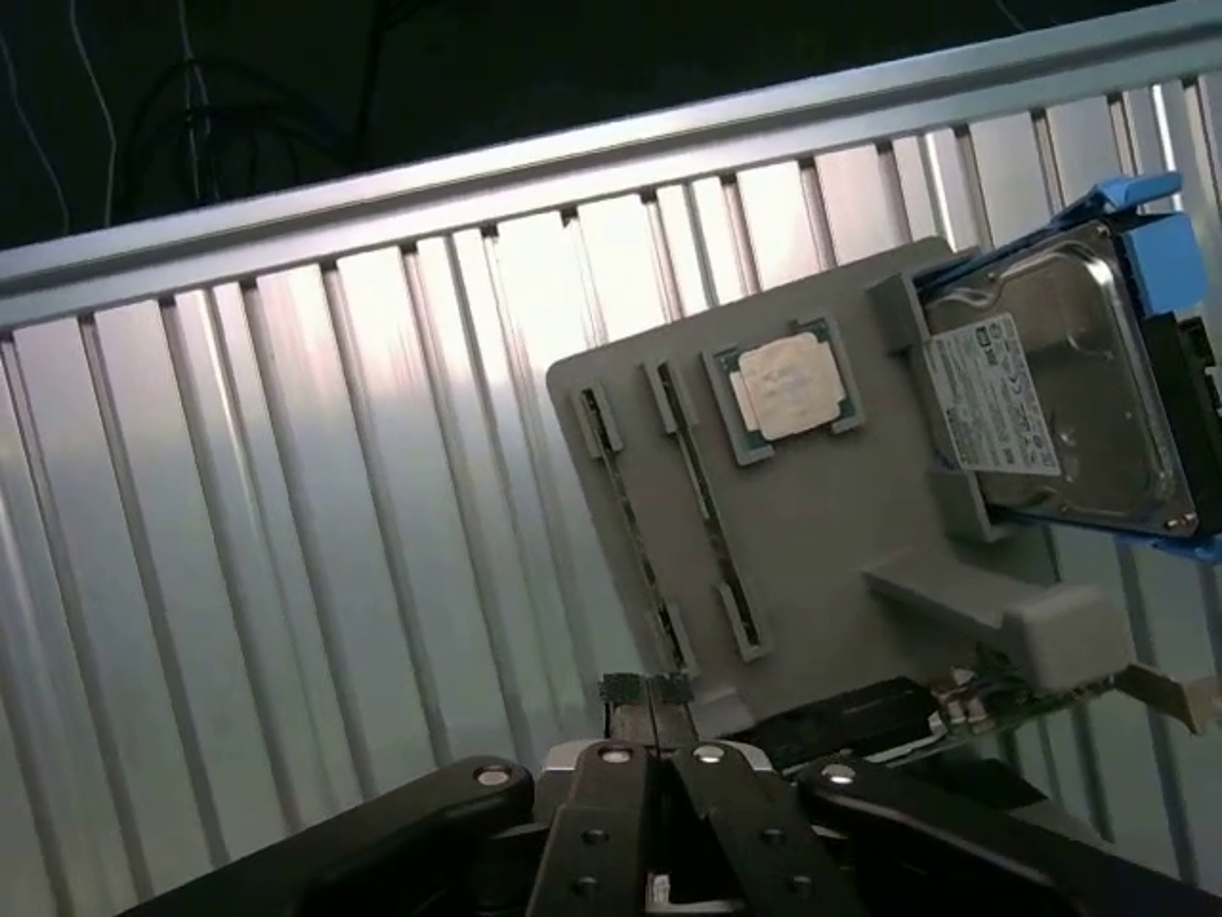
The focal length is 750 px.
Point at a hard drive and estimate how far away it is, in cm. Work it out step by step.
Pixel: (1075, 396)
Endpoints: (1050, 234), (1087, 524)
Apparent size = sqrt((1087 - 1050)^2 + (524 - 234)^2) = 292 px
True size: about 10.4 cm
Distance = focal length * true size / apparent size = 750 * 10.4 / 292 = 26.7 cm
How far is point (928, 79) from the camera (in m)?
0.370
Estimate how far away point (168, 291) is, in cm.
36.5
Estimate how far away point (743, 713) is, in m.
0.338
